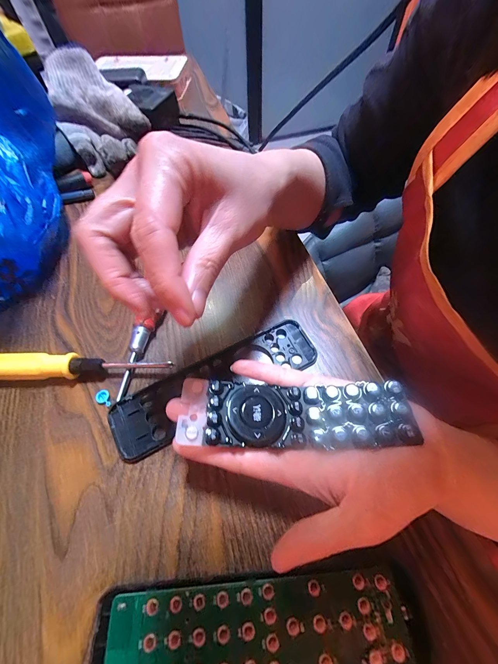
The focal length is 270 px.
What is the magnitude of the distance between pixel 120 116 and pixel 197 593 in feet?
1.737

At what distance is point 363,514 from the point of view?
0.131 meters

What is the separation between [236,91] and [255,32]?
234mm

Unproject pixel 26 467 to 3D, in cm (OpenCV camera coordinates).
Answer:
(-15.6, 9.5, 18.8)

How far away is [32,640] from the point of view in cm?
14.4

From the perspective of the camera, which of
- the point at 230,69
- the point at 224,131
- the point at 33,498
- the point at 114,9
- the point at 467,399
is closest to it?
the point at 33,498

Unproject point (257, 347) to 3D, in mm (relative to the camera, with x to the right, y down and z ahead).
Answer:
(7, 13, 230)

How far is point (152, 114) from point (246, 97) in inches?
53.09

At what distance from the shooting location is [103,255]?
117 millimetres

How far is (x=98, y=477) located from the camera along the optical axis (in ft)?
0.605

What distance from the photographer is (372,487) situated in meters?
0.136

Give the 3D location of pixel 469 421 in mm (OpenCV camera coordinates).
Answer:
(177, 72, 214)

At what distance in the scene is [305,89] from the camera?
5.525 feet

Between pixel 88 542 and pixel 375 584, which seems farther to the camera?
pixel 88 542

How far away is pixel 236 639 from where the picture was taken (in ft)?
0.436

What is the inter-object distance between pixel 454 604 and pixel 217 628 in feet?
0.424

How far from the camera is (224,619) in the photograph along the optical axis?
137mm

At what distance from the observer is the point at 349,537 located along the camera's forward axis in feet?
0.424

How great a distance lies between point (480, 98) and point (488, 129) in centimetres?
1.8

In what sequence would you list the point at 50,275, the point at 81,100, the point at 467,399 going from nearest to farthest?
1. the point at 467,399
2. the point at 50,275
3. the point at 81,100

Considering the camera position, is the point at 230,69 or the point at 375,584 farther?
the point at 230,69

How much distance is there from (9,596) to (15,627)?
15mm

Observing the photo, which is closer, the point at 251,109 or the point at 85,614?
the point at 85,614
